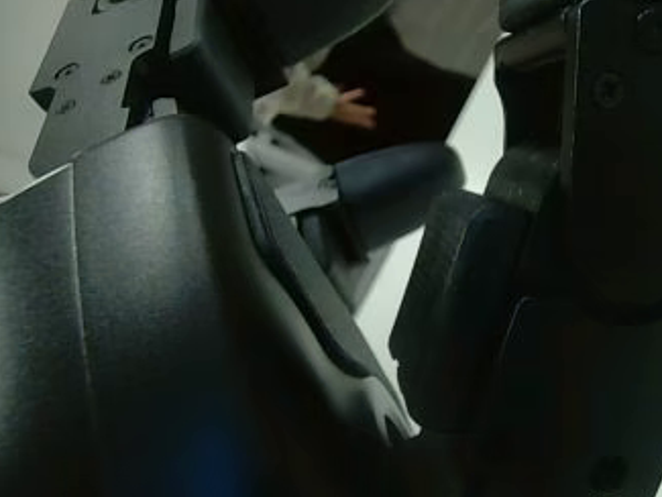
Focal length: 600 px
distant one of the spot at (465, 139), the spot at (3, 68):
spot at (3, 68)
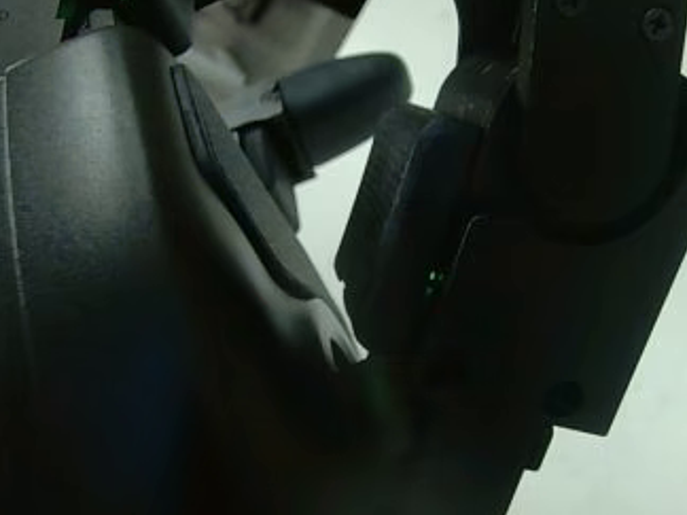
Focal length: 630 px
distant one of the spot at (567, 166), the spot at (656, 395):
spot at (656, 395)
